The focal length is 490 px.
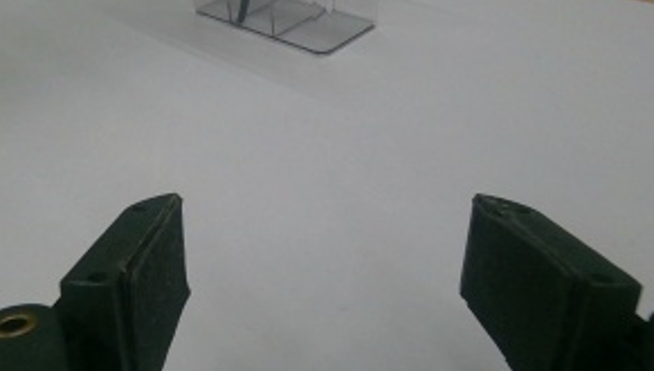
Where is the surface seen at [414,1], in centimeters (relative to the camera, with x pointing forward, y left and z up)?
(37.0, -6.2, 13.3)

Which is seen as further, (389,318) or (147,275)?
(389,318)

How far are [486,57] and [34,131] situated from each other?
0.26 metres

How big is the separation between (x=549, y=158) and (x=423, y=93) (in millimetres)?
76

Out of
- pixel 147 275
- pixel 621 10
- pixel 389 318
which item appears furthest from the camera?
pixel 621 10

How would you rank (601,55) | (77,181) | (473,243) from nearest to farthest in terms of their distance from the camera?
(473,243), (77,181), (601,55)

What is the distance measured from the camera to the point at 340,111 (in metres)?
0.27

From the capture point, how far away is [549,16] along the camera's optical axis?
347mm

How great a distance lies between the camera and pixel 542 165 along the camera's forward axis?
0.23m

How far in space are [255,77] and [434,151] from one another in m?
0.12

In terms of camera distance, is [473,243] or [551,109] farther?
[551,109]

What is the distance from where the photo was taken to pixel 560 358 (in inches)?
3.12

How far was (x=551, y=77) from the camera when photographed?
0.946 ft

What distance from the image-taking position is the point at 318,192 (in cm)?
21.6

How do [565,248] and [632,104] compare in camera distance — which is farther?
[632,104]

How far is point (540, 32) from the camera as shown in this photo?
12.95 inches

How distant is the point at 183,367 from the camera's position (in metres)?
0.15

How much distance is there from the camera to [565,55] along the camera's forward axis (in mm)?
307

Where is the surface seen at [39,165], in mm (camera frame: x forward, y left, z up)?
(231, 143, 10)

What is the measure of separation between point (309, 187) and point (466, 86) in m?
0.12

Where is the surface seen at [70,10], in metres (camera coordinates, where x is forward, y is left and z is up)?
(0.373, 0.200, 0.137)

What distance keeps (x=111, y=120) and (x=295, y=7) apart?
5.03 inches

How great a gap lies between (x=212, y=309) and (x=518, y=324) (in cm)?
11.1
